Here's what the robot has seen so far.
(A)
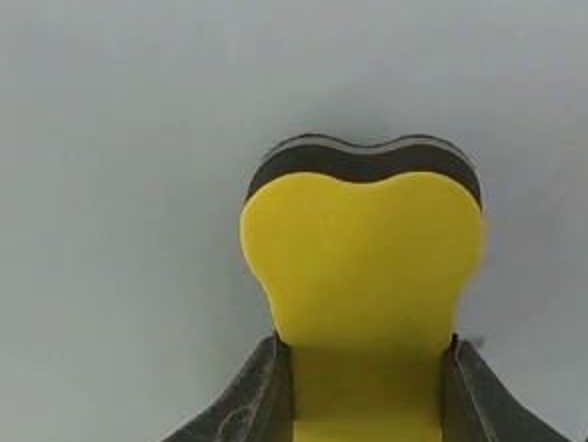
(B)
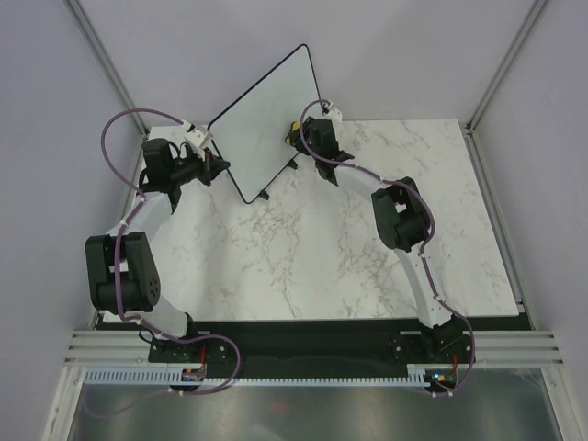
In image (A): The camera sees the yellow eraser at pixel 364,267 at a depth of 127 mm.
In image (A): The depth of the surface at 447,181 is 117 mm.
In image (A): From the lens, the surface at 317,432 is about 145 mm away.
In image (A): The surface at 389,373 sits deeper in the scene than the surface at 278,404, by 30 mm.
